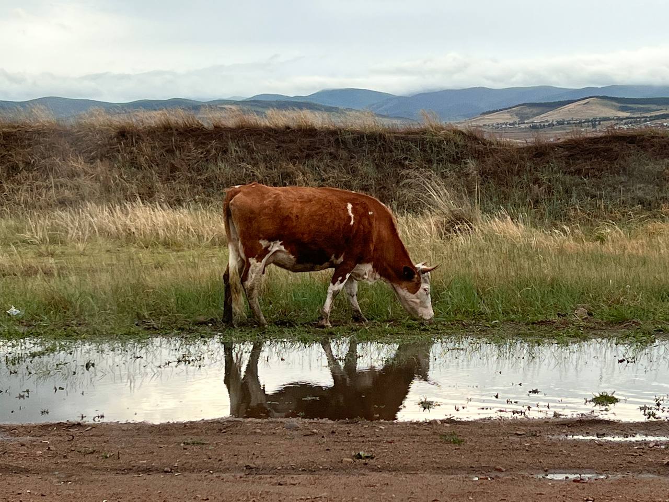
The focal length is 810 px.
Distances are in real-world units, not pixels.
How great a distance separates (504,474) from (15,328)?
23.7 feet

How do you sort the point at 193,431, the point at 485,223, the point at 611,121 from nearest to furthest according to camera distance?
the point at 193,431 → the point at 485,223 → the point at 611,121

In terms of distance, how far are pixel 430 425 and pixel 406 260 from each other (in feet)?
16.8

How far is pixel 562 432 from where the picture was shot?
6410 mm

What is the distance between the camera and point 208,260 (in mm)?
15758

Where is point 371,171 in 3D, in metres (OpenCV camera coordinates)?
(1.33, -2.84, 28.94)

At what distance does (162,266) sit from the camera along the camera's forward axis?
15.0 m

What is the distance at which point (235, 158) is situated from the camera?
96.7 ft

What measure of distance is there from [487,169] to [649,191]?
5384 millimetres

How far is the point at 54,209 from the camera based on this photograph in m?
25.2

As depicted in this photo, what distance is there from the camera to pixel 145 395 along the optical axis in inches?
304

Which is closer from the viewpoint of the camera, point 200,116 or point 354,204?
point 354,204

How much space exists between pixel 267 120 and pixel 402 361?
23.2 m

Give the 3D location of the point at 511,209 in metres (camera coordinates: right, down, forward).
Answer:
(5.42, -1.27, 24.81)

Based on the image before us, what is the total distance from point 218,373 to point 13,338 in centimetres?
306

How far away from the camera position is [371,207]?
11219 millimetres

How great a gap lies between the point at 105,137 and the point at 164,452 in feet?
84.2

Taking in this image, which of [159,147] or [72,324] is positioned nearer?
[72,324]

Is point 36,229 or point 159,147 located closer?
point 36,229

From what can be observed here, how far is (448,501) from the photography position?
4891 mm

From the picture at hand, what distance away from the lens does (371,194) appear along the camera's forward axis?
28188mm

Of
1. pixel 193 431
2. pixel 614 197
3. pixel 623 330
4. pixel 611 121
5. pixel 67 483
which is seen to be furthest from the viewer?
pixel 611 121

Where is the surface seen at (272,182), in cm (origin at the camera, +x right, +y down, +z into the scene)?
(-216, -238, 2809)
